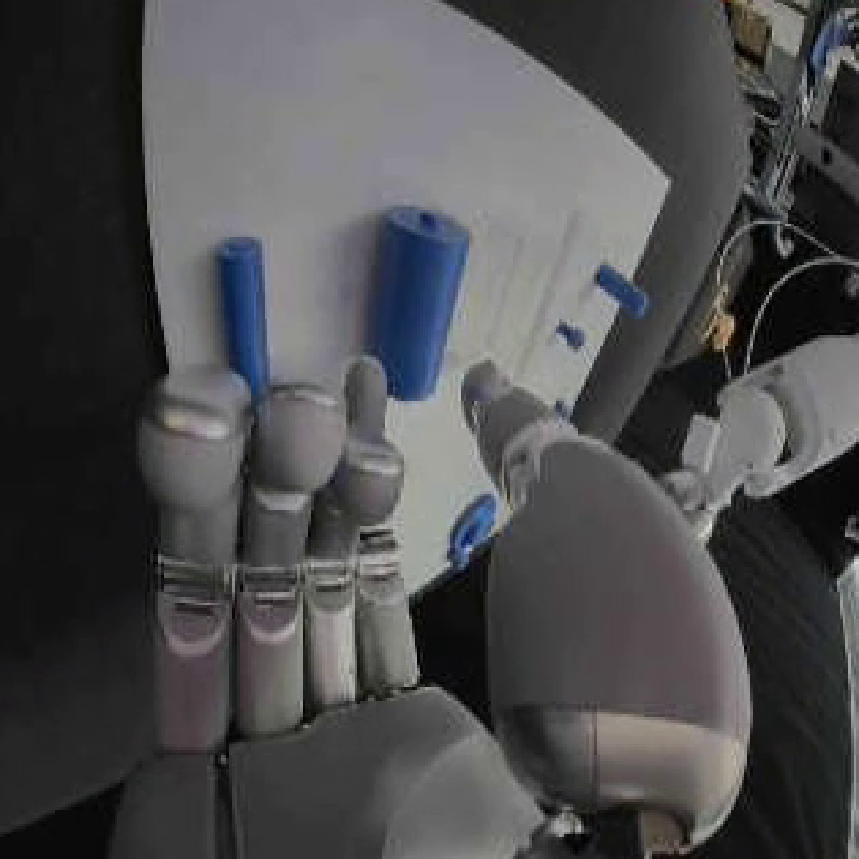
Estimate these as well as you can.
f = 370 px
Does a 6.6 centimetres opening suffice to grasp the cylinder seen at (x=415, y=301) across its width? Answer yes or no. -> Yes.
